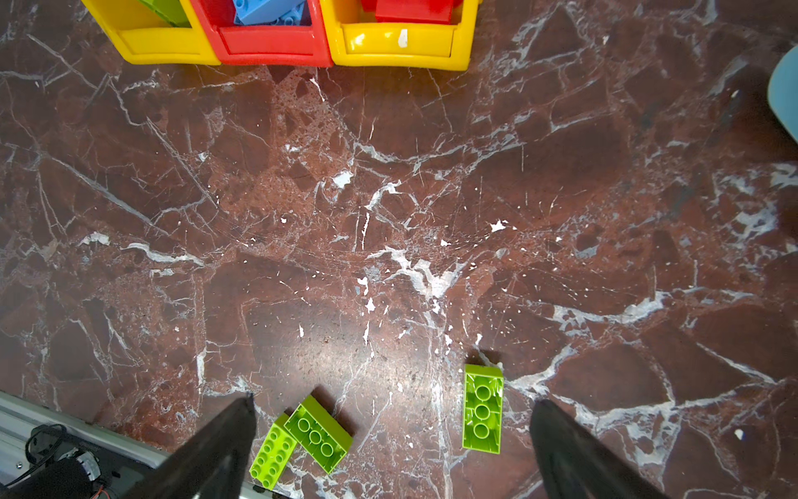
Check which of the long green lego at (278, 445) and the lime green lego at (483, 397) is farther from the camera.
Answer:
The long green lego lies farther out.
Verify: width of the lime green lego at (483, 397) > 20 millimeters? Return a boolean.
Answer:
true
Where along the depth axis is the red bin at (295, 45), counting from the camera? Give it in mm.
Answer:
I'd say 253 millimeters.
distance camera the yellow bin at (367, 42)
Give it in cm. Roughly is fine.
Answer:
It's roughly 24 centimeters from the lens.
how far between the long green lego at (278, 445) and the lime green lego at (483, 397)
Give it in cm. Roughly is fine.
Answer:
They're about 22 centimeters apart.
